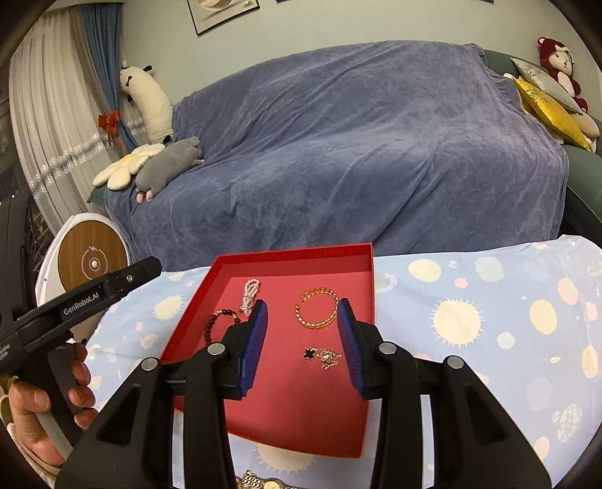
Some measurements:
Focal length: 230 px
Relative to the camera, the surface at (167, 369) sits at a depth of 2.7 in.
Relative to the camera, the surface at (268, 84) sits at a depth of 40.1 in.
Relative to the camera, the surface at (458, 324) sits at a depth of 8.3 in.
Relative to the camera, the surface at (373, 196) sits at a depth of 26.7 in.
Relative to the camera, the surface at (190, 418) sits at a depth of 1.8 in.
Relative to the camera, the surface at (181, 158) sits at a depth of 42.3 in.
